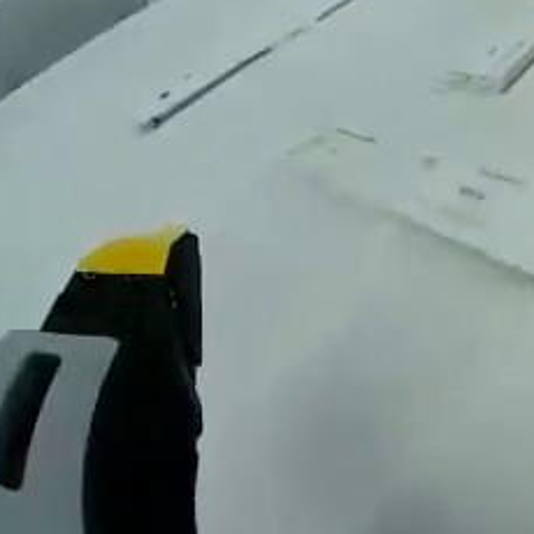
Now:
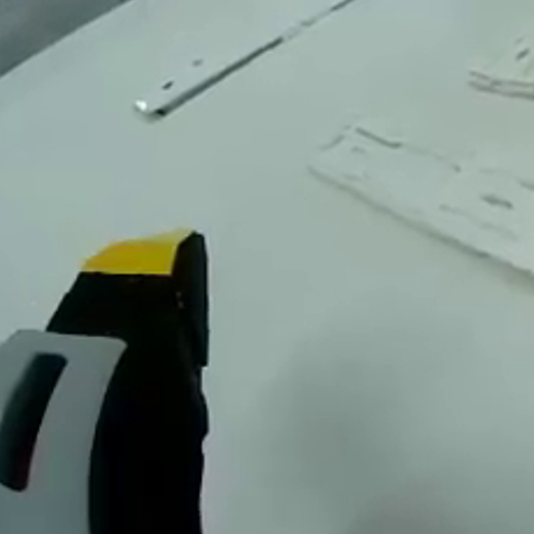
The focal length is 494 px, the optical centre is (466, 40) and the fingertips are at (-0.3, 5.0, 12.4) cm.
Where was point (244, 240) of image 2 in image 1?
[237, 243]
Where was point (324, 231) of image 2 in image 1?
[304, 226]
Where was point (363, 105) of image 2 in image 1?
[344, 108]
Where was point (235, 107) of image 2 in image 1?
[225, 115]
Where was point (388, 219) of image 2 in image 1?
[368, 217]
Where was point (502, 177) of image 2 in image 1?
[472, 171]
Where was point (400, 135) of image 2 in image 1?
[374, 133]
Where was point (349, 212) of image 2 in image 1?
[327, 208]
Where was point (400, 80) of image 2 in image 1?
[379, 82]
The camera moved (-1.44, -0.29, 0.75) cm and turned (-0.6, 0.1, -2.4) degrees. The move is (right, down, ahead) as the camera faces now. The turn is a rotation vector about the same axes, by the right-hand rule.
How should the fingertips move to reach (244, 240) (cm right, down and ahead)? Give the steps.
Same point in image 1: (237, 243)
Lens distortion: too large to triangulate
Estimated depth: about 18.1 cm
Right of the camera: about -9.4 cm
Down from the camera: about 8.5 cm
From the fingertips = (right, down, depth) - fingertips = (-9.4, 8.5, 18.1) - (-0.3, 5.0, 12.4) = (-9.1, 3.5, 5.7) cm
Between the fingers? no
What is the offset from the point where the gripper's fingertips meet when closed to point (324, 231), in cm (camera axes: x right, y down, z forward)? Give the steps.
Same point in image 1: (304, 226)
Lens distortion: too large to triangulate
Estimated depth: about 18.0 cm
Right of the camera: about -5.7 cm
Down from the camera: about 7.6 cm
From the fingertips = (right, down, depth) - fingertips = (-5.7, 7.6, 18.0) - (-0.3, 5.0, 12.4) = (-5.4, 2.6, 5.6) cm
Between the fingers? no
